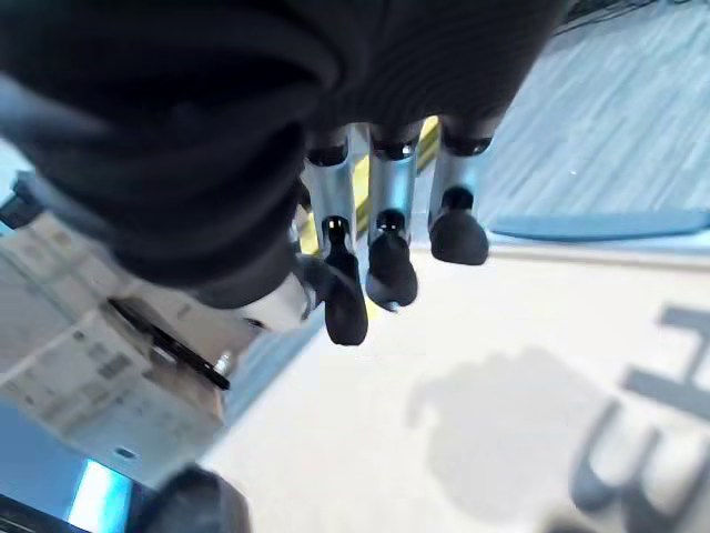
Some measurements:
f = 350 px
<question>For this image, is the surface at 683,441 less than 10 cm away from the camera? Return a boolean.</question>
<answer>False</answer>
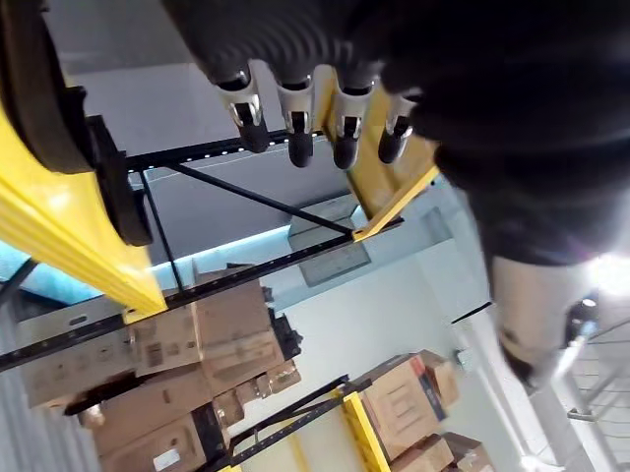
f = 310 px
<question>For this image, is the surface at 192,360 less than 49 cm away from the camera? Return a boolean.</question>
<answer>False</answer>
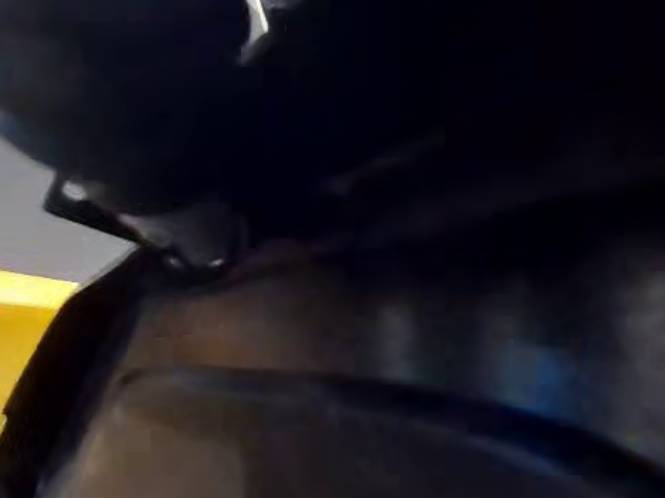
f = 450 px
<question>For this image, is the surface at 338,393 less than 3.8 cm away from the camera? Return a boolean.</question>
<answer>False</answer>
